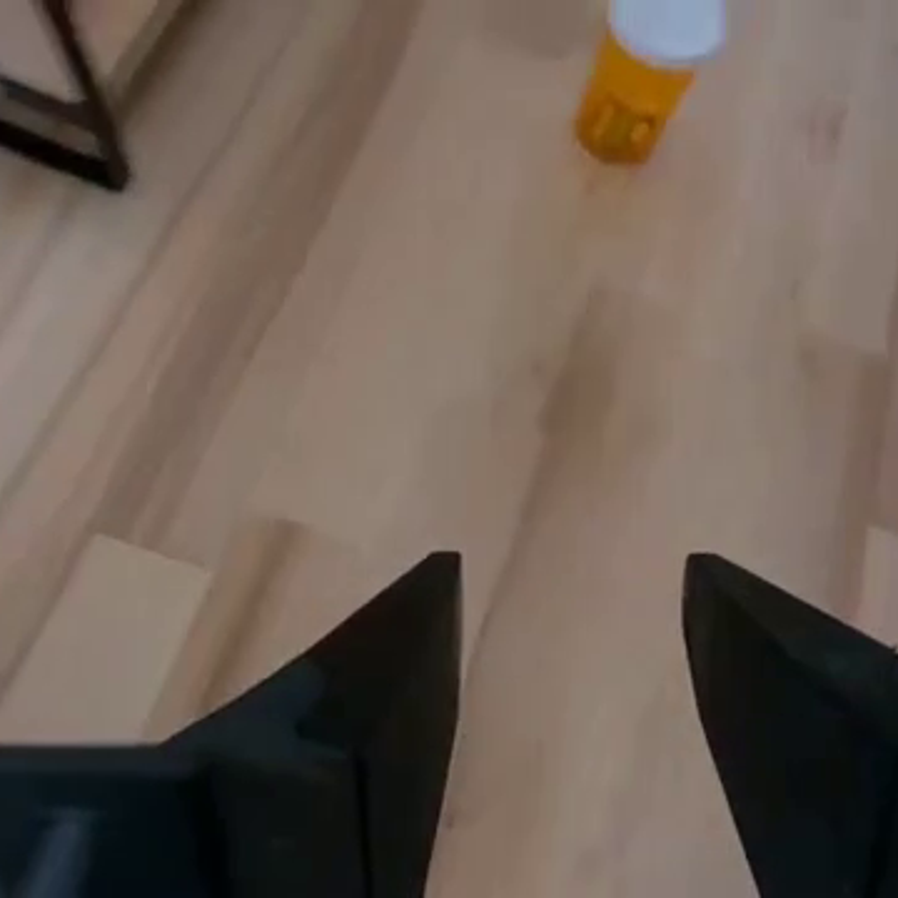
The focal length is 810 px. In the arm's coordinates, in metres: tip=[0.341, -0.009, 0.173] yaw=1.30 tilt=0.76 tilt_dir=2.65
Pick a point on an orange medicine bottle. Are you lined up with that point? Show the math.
Orange medicine bottle: at (624, 125)
Where the gripper would land, going straight down: (436, 713)
Offset right in the image ~ 0.068 m
Offset up in the image ~ 0.235 m
Image right, in the arm's axes = (cos(yaw), sin(yaw)) = (cos(1.30), sin(1.30)) = (0.267, 0.964)
Image up, in the arm's axes = (-sin(yaw), cos(yaw)) = (-0.964, 0.267)
Move = offset right * image right + offset up * image up = 0.068 * (0.267, 0.964) + 0.235 * (-0.964, 0.267) = (-0.208, 0.128) m
Target = tip + move = (0.341, -0.009) + (-0.208, 0.128) = (0.133, 0.119) m
Distance to move = sqrt((-0.208)**2 + 0.128**2) = 0.244 m
Lined up (within 0.02 m)? 0.244 >= 0.02, so no
